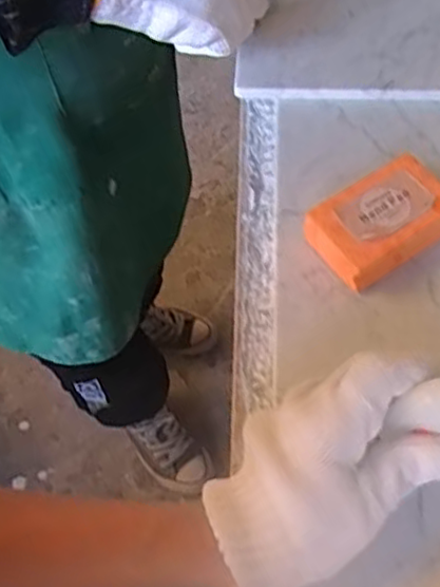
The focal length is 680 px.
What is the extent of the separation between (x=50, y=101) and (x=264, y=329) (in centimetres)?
28.0

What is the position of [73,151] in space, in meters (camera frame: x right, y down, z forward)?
(-0.130, -0.127, 0.614)

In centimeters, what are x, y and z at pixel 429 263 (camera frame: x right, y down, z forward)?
(14.5, -2.1, 46.4)

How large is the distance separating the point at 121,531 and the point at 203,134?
1.488 meters

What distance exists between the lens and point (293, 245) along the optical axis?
0.478m

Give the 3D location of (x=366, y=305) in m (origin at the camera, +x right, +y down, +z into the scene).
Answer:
(0.096, 0.008, 0.445)

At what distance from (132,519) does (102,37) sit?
0.396m

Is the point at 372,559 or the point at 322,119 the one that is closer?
the point at 372,559

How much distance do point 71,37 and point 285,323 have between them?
290 millimetres

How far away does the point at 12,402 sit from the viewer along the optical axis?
130.9cm

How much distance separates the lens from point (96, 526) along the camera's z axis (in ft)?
1.067

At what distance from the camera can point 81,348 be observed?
31.20 inches

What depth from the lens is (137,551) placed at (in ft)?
1.067

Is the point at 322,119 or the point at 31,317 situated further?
the point at 31,317

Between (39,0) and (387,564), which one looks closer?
(387,564)

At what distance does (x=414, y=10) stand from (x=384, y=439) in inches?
17.01

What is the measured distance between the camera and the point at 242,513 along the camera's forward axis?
1.065ft

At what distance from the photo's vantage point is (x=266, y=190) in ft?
1.691

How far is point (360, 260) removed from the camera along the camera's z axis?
0.430 meters

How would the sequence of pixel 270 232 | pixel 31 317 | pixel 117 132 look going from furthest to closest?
pixel 31 317 > pixel 117 132 > pixel 270 232

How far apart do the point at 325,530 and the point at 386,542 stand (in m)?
0.061

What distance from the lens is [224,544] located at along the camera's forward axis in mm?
321

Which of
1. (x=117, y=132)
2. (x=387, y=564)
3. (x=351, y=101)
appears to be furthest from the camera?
(x=117, y=132)
